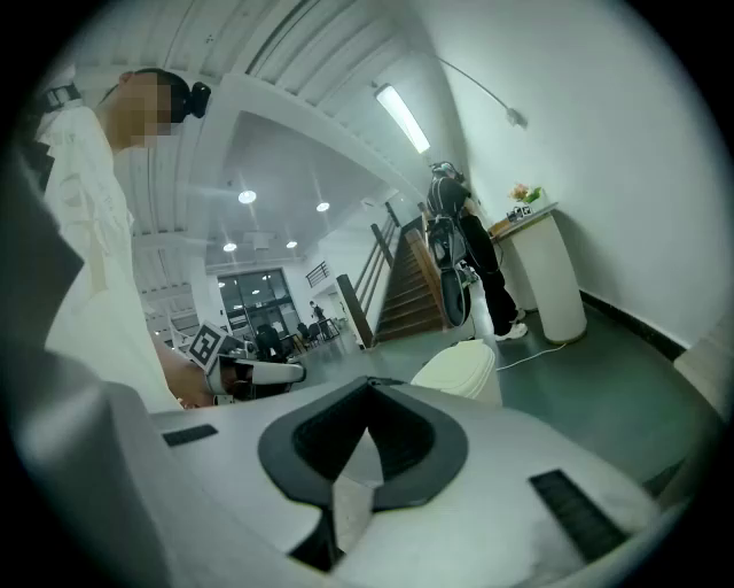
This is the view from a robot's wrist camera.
<question>Out of the spot at (383, 358) and the spot at (341, 271), which one is the farther away? Reply in plain English.</question>
<answer>As for the spot at (383, 358) and the spot at (341, 271), the farther away is the spot at (341, 271).</answer>
<question>From this vantage point, how far off is the spot at (212, 270)? Reply in plain English.</question>
<answer>The distance from the camera to the spot at (212, 270) is 19.4 feet.</answer>
<question>How much is the distance from the spot at (271, 257) to the spot at (275, 258)? Reply in plain English.</question>
<answer>The spot at (275, 258) lies at a distance from the spot at (271, 257) of about 0.8 feet.</answer>
